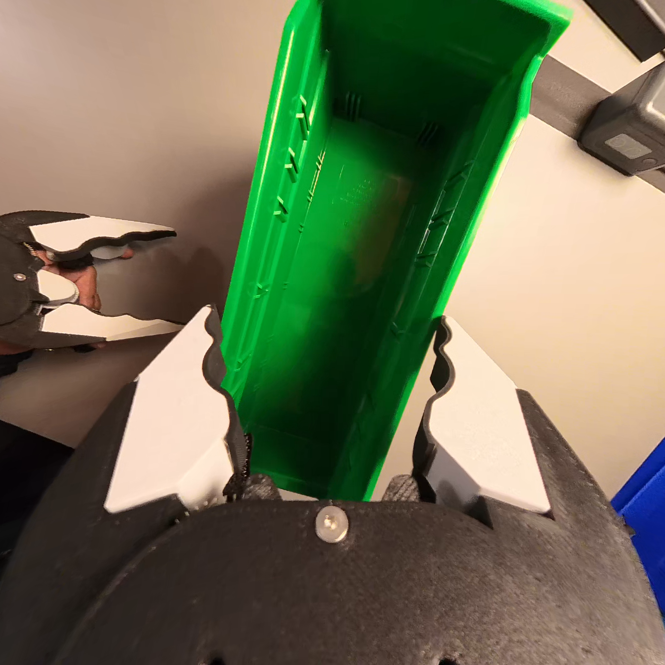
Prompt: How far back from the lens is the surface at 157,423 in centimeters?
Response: 7.2cm.

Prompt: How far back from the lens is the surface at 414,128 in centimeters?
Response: 18.8cm.

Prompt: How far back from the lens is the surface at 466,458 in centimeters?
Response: 6.6cm.

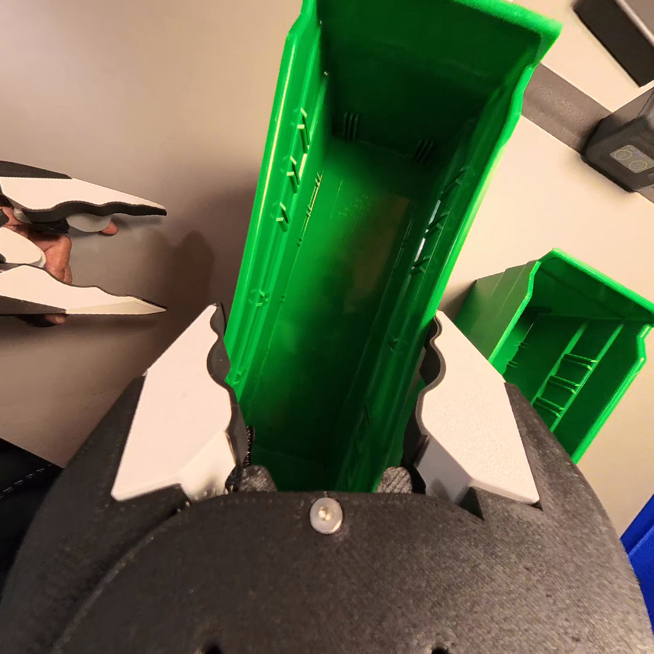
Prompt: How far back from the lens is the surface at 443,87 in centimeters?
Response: 15.0cm.

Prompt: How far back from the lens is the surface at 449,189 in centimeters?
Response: 15.6cm.

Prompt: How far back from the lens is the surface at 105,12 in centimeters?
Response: 25.3cm.

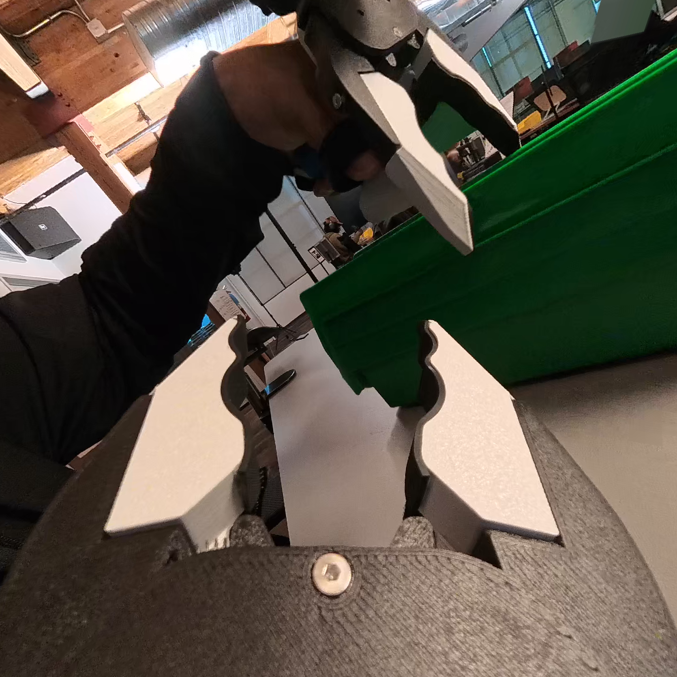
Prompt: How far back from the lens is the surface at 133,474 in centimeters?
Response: 6.6cm.

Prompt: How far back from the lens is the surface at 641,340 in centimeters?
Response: 18.1cm.

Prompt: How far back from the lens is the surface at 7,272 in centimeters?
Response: 287.9cm.

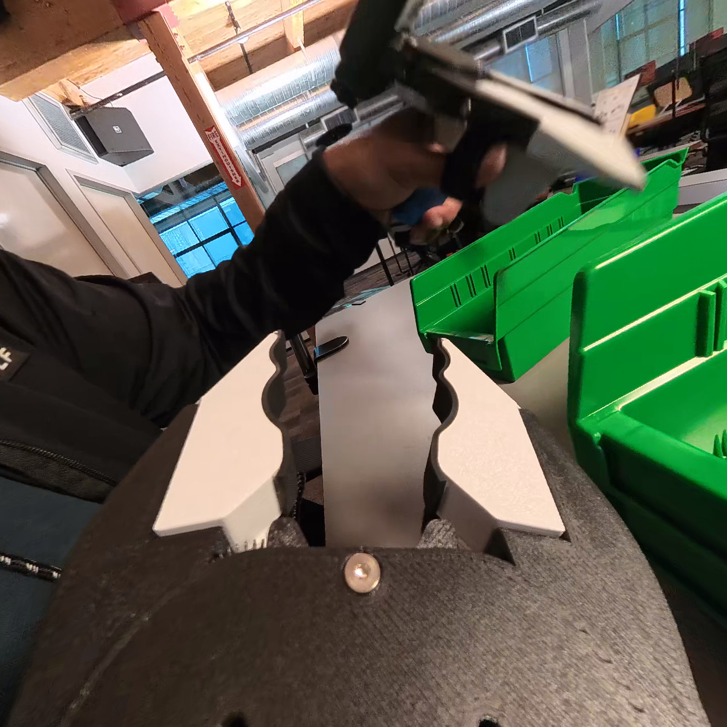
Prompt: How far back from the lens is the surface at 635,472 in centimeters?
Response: 9.7cm.

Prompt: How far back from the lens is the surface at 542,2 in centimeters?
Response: 446.4cm.

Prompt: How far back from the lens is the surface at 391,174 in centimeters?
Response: 21.7cm.

